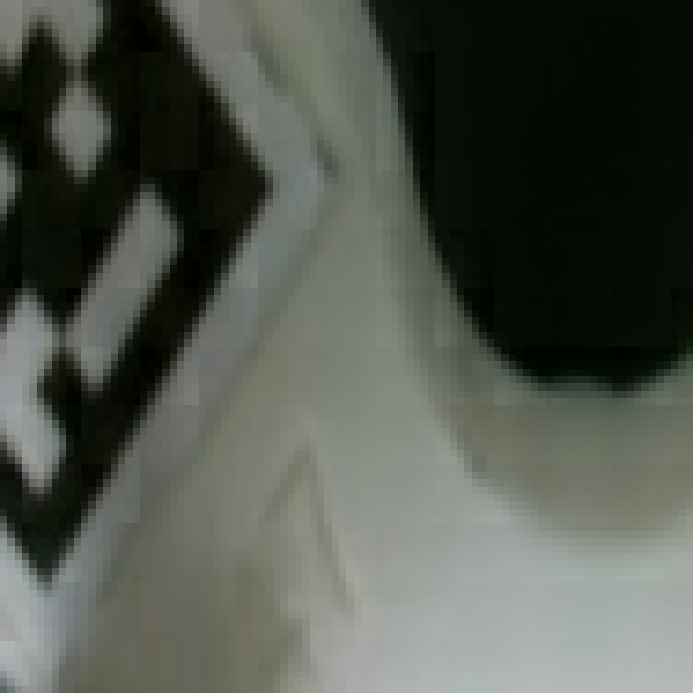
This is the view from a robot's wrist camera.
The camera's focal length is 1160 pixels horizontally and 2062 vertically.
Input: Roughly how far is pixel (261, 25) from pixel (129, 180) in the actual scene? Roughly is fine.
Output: approx. 1 centimeter
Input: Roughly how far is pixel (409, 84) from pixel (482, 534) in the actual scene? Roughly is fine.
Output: approx. 4 centimeters
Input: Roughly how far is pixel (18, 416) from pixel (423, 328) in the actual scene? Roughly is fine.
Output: approx. 2 centimeters
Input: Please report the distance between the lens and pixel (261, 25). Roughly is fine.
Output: approx. 6 centimeters
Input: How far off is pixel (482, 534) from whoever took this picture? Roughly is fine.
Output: approx. 6 centimeters
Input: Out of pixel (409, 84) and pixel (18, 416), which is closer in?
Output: pixel (18, 416)
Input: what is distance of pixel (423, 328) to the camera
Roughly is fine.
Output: approx. 7 centimeters
